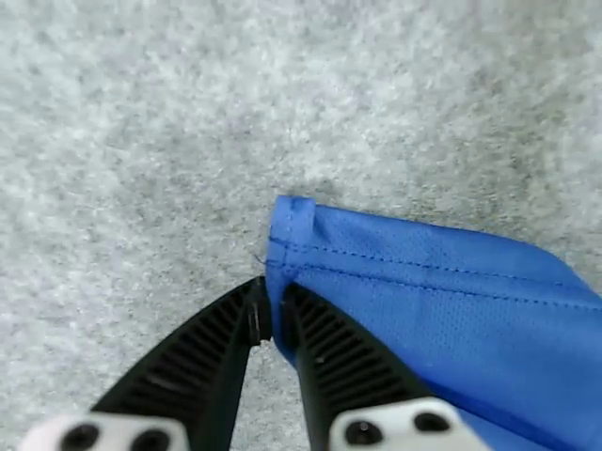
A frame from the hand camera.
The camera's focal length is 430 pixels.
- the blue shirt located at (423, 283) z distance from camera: 15 cm
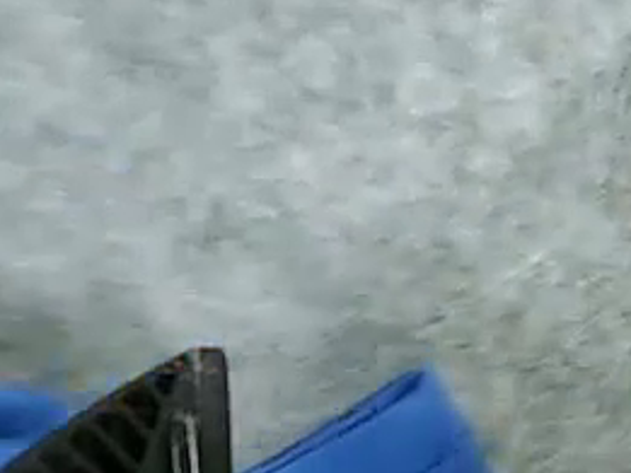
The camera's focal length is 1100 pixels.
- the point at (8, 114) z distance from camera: 17 cm
